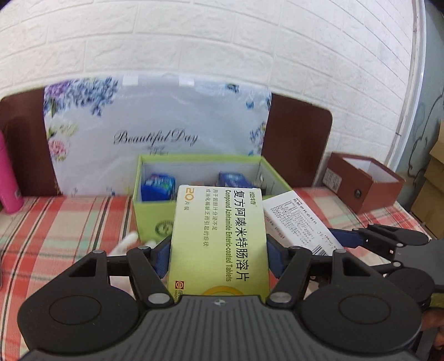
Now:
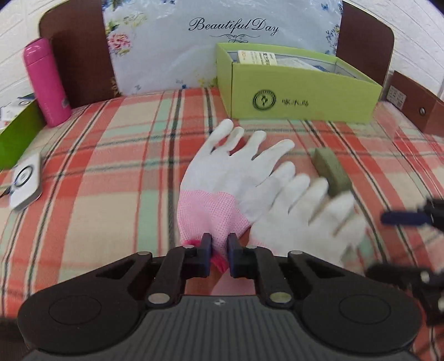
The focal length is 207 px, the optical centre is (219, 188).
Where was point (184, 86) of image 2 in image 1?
[113, 193]
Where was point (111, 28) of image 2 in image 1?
[50, 135]
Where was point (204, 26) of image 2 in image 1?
[127, 140]
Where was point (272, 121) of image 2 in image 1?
hidden
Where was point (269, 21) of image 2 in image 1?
[188, 130]
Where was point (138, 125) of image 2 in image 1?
[68, 240]
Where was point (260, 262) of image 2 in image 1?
on the gripper
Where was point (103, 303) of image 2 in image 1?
on the gripper
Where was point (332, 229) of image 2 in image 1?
hidden
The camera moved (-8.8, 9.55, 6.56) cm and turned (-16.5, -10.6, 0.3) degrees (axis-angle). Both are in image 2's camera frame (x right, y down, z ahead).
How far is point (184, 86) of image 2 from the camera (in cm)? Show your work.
Same point in image 1: (113, 193)
Lens distortion: too large to triangulate
Depth ≈ 39.0 cm
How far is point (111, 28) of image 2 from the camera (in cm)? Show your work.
Same point in image 1: (50, 135)
Lens distortion: too large to triangulate
Depth ≈ 25.7 cm
